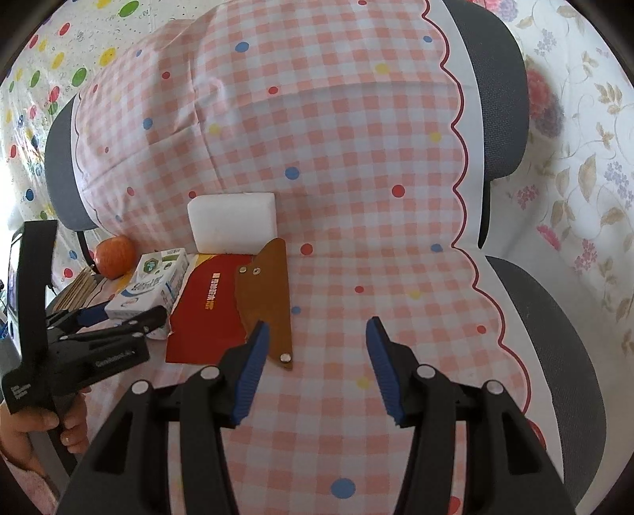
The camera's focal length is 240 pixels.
**Question:** depth of the spot at 257,189
**Answer:** around 26.0 cm

**Question:** The spot at 201,174 or the spot at 403,110, farther from camera?
**Answer:** the spot at 201,174

**Question:** Work out how far the spot at 326,124 is from the spot at 516,323.
**Answer:** around 26.7 cm

